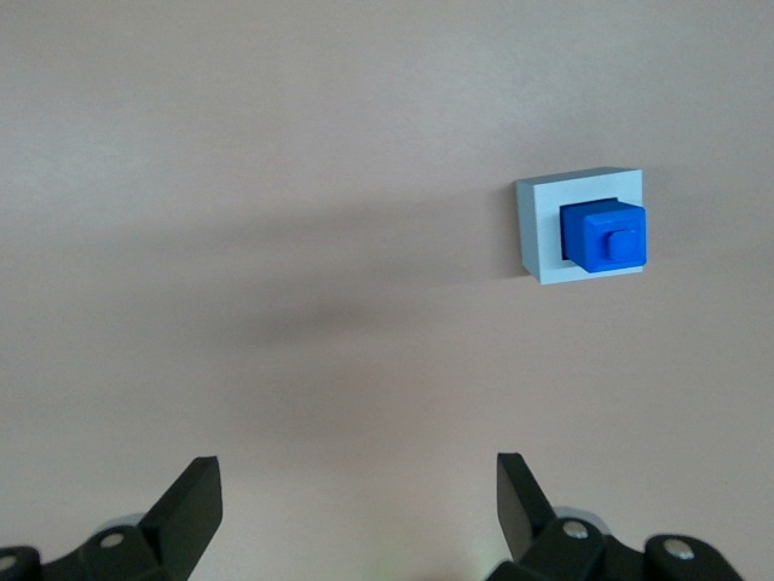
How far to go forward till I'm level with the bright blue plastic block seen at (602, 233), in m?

0.209 m.

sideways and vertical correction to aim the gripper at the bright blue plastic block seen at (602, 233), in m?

0.168 m right, 0.072 m up.

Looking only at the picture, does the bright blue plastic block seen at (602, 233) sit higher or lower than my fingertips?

Higher.

